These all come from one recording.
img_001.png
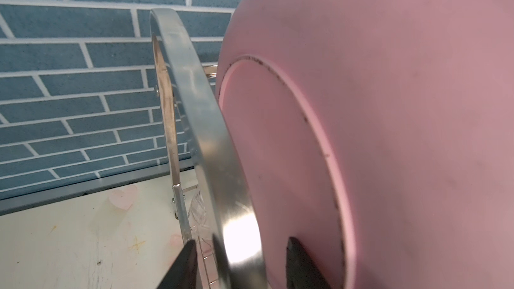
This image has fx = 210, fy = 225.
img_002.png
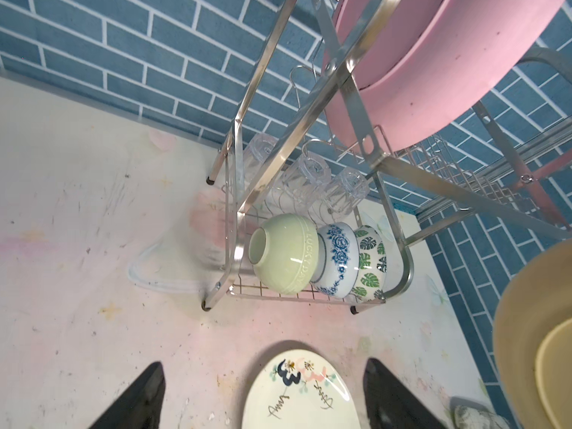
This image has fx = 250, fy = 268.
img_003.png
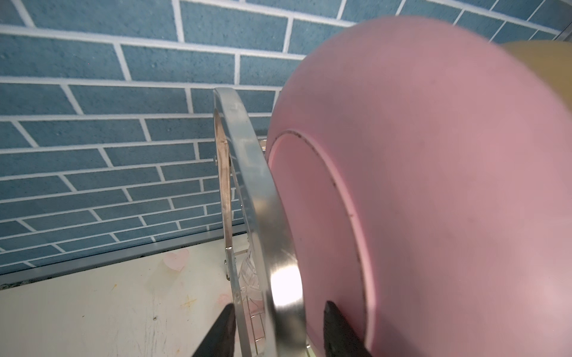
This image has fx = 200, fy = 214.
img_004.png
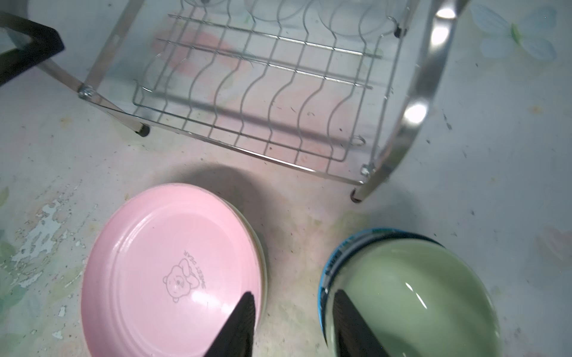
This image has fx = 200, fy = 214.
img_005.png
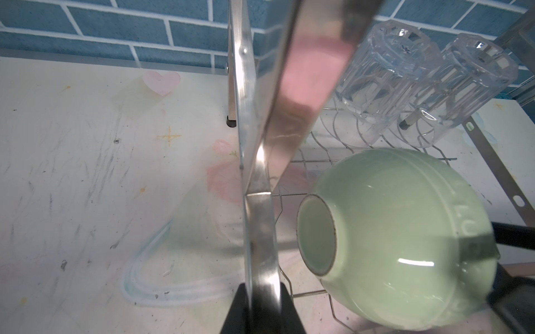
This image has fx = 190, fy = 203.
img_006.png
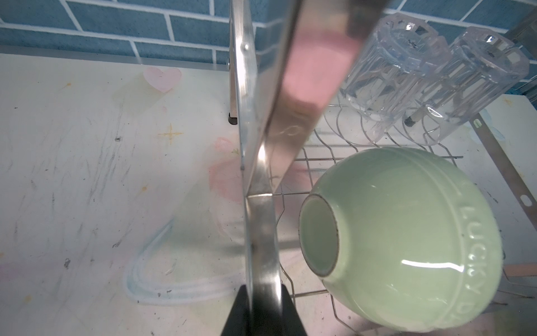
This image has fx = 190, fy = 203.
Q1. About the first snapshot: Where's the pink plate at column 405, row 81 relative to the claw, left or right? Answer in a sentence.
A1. With the gripper as reference, the pink plate at column 405, row 81 sits to the right.

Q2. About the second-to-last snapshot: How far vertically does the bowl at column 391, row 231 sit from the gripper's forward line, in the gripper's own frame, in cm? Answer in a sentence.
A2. In the wrist view, the vertical jog that puts the tool tip in line with the bowl at column 391, row 231 is 2.7 centimetres up.

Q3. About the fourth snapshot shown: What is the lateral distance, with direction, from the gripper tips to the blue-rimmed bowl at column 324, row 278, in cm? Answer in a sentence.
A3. The arm's lateral step to align the jaws with the blue-rimmed bowl at column 324, row 278 is 3.2 centimetres to the right.

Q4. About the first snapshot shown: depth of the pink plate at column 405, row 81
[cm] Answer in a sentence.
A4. Judging by eye, the pink plate at column 405, row 81 is 5.1 centimetres from the camera.

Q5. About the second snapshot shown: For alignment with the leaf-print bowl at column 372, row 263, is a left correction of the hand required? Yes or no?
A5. No.

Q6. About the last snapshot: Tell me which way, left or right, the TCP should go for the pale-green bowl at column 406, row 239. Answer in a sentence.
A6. Relative to my fingers, the pale-green bowl at column 406, row 239 is on my right.

